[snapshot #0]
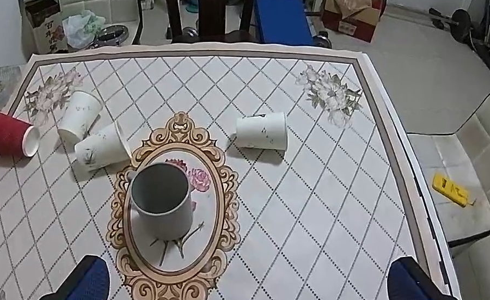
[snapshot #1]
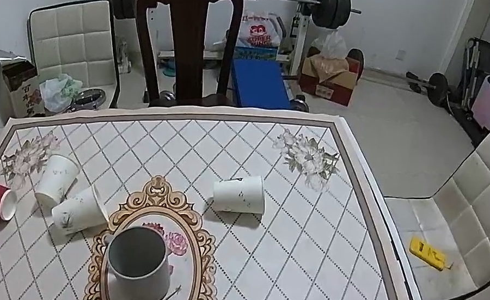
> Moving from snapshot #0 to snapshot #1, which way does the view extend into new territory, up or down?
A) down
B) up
B)
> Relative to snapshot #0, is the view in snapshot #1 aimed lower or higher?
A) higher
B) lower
A)
